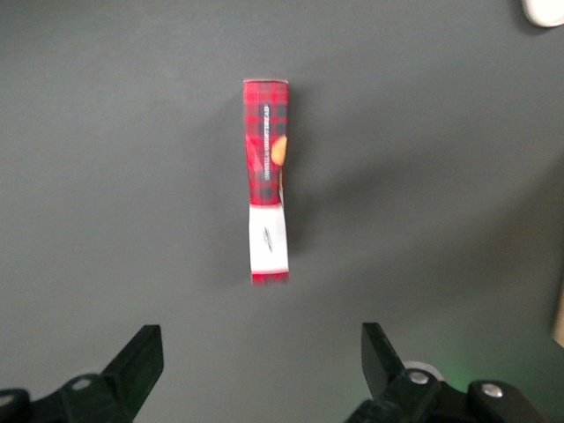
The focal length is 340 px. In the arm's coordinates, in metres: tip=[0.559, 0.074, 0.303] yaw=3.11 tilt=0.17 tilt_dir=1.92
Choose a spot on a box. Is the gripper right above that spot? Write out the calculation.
Box: at (266, 181)
Spot straight below the gripper: (259, 207)
Error right in the picture ≈ 0.007 m
Error up in the picture ≈ 0.027 m
Picture right, in the arm's axes = (cos(yaw), sin(yaw)) = (cos(3.11), sin(3.11)) = (-1.000, 0.032)
Picture up, in the arm's axes = (-sin(yaw), cos(yaw)) = (-0.032, -1.000)
Move = error right * picture right + error up * picture up = 0.007 * (-1.000, 0.032) + 0.027 * (-0.032, -1.000) = (-0.008, -0.027) m
New position = tip + move = (0.559, 0.074) + (-0.008, -0.027) = (0.551, 0.047) m
Distance to move = sqrt((-0.008)^2 + (-0.027)^2) = 0.028 m
Lined up (within 0.02 m)? 0.028 >= 0.02, so no
